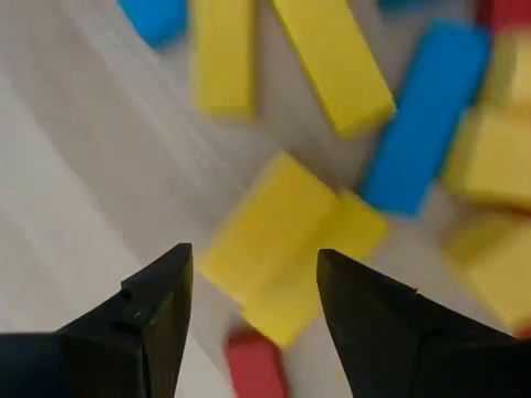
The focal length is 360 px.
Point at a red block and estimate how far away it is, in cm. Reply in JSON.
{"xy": [252, 353], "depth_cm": 16.6}
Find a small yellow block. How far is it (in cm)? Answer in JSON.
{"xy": [512, 269], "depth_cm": 13.0}
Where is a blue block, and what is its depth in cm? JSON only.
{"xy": [444, 77], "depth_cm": 13.9}
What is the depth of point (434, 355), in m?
0.06
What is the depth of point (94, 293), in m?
0.19
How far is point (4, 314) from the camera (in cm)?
20.3
